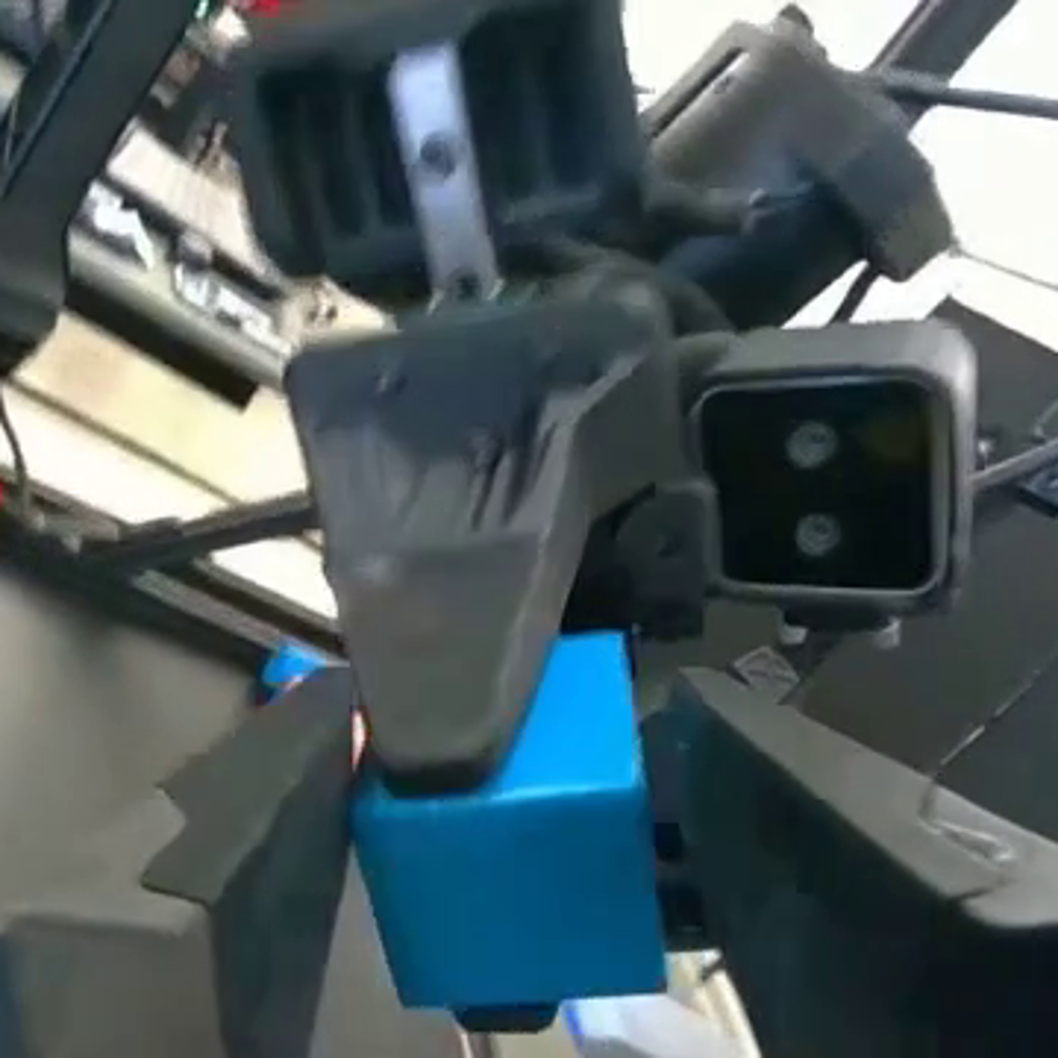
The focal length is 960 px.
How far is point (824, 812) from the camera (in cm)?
7.2
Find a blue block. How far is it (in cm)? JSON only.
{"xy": [509, 868], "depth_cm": 9.4}
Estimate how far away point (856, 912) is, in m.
0.068
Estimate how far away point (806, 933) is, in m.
0.075
